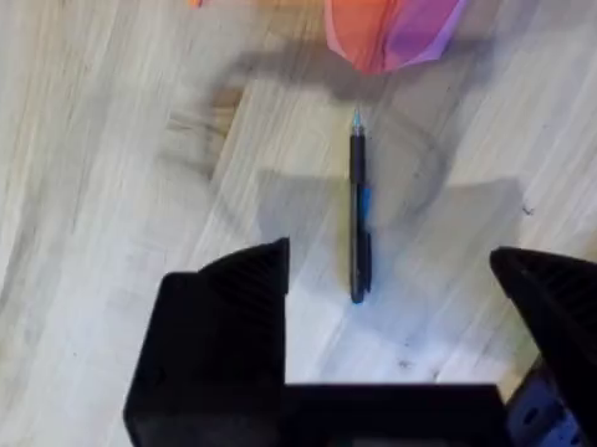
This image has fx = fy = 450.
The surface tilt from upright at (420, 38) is 24°.
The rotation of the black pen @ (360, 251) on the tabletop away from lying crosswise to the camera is 88°.
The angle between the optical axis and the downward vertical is 15°.
